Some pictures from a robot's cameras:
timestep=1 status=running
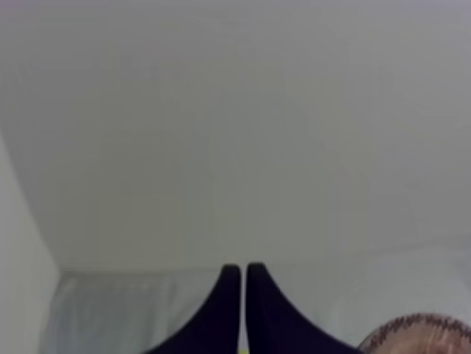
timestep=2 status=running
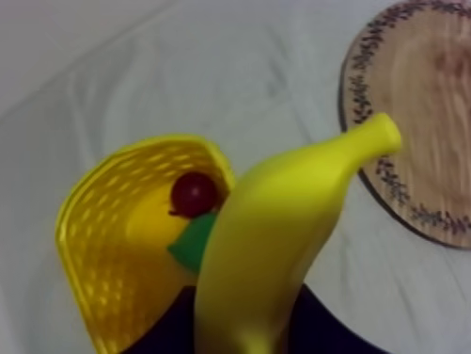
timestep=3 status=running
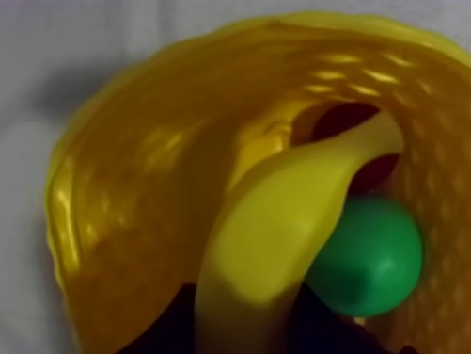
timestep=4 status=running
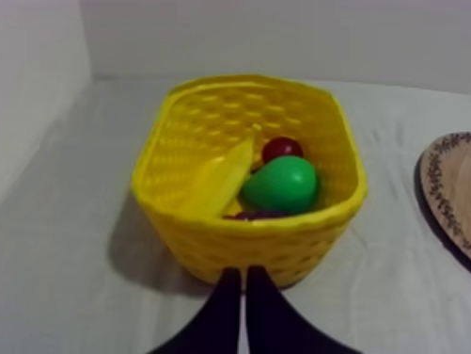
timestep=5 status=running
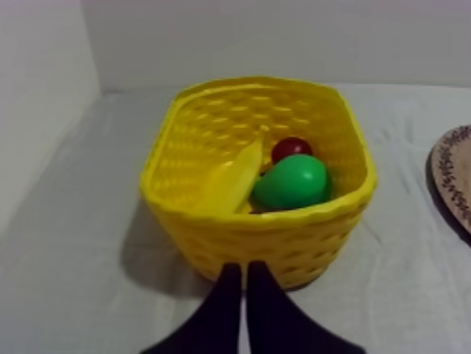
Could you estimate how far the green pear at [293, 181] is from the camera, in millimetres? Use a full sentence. The range from the camera to the green pear at [293, 181] is 339 mm.
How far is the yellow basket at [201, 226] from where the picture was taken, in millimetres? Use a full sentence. The yellow basket at [201, 226] is at a depth of 244 mm.
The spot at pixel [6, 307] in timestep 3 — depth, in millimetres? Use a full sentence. Measured from the camera, the spot at pixel [6, 307] in timestep 3 is 268 mm away.
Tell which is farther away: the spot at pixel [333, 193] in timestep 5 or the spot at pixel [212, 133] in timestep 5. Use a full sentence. Between the spot at pixel [212, 133] in timestep 5 and the spot at pixel [333, 193] in timestep 5, the one that lies farther from the camera is the spot at pixel [212, 133] in timestep 5.
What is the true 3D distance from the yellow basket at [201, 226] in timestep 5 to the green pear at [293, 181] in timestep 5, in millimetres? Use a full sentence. The yellow basket at [201, 226] in timestep 5 and the green pear at [293, 181] in timestep 5 are 126 mm apart.
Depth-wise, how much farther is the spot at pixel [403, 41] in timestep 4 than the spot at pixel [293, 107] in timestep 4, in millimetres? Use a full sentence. Behind the spot at pixel [293, 107] in timestep 4, at a greater camera distance, sits the spot at pixel [403, 41] in timestep 4, by 176 mm.
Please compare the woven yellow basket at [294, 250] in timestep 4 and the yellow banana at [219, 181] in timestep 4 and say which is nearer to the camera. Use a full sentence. Between the woven yellow basket at [294, 250] in timestep 4 and the yellow banana at [219, 181] in timestep 4, the one more in the foreground is the woven yellow basket.
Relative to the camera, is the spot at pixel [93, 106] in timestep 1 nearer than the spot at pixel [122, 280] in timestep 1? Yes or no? Yes.
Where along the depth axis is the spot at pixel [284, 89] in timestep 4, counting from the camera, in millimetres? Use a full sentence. Relative to the camera, the spot at pixel [284, 89] in timestep 4 sits at a depth of 401 mm.
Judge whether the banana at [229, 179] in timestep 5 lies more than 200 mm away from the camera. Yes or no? Yes.
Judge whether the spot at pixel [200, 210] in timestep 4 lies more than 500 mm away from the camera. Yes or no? No.
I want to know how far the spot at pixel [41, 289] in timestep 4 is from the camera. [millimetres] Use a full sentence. The image puts the spot at pixel [41, 289] in timestep 4 at a depth of 304 mm.
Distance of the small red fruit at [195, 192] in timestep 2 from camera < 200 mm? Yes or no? No.
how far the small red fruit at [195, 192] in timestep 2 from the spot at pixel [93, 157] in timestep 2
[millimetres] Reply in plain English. Straight-line distance, the small red fruit at [195, 192] in timestep 2 to the spot at pixel [93, 157] in timestep 2: 180 mm.
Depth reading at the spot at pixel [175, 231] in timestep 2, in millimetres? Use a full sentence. The camera sees the spot at pixel [175, 231] in timestep 2 at a depth of 410 mm.
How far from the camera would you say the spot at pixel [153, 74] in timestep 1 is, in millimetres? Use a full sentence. From where the picture was taken, the spot at pixel [153, 74] in timestep 1 is about 515 mm away.
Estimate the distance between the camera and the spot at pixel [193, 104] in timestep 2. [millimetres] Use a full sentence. The spot at pixel [193, 104] in timestep 2 is at a depth of 449 mm.
